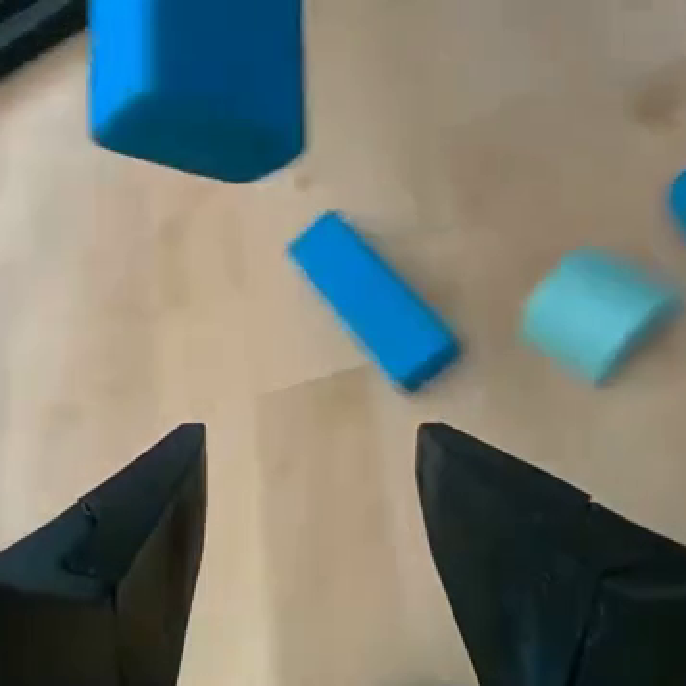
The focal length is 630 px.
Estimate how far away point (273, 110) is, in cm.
7.3
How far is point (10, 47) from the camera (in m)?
0.419
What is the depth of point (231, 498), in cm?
23.7
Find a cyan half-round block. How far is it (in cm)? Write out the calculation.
Location: (596, 308)
Edge pixels: (562, 363), (628, 264)
Span in the image = √((628 - 562)² + (363 - 264)²) = 119 px
Actual span ≈ 3.5 cm
Depth = focal length · actual span / span in the image = 630 · 3.5 / 119 = 18.5 cm
